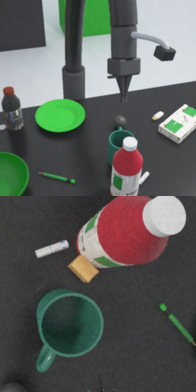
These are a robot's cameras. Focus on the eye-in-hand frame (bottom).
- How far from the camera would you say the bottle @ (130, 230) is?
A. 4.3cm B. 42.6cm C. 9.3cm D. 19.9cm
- D
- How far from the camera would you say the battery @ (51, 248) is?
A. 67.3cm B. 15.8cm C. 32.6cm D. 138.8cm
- C
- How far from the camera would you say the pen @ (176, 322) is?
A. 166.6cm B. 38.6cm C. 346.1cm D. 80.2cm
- B
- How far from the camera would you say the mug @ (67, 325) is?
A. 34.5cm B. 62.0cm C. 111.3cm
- A
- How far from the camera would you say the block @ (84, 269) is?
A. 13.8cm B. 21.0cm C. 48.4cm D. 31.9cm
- D
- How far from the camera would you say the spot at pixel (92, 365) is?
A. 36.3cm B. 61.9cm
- A
